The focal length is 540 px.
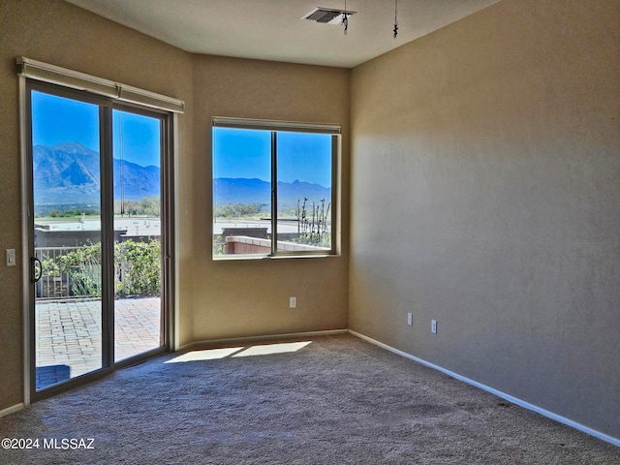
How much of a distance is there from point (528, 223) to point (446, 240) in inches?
35.3

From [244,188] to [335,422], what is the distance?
9.46 feet

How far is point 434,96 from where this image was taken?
183 inches

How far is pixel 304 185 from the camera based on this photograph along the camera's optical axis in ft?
19.4

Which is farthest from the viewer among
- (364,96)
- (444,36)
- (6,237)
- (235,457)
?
(364,96)

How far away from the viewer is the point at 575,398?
134 inches

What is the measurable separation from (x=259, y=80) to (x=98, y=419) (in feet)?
11.7

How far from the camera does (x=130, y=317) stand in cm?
478

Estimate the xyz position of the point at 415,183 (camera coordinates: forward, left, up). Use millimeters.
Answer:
(4922, -956, 445)

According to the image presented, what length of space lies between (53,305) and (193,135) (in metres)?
2.17

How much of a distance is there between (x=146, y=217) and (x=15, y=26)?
6.14 feet

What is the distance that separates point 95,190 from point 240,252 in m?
1.77

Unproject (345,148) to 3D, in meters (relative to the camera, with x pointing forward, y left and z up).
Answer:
(5.96, -0.39, 0.92)

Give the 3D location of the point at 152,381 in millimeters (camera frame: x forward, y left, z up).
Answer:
(4328, 1259, -1189)

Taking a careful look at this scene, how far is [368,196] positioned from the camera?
5652mm

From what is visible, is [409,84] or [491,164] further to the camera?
[409,84]

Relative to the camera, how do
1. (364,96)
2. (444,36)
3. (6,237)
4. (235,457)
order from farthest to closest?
(364,96)
(444,36)
(6,237)
(235,457)

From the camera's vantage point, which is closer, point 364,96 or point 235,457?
point 235,457

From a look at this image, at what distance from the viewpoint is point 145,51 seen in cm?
475

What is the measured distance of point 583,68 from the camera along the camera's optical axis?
10.8ft

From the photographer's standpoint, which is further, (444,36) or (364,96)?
(364,96)

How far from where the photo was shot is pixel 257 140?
5.69m

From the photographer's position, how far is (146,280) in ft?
16.2
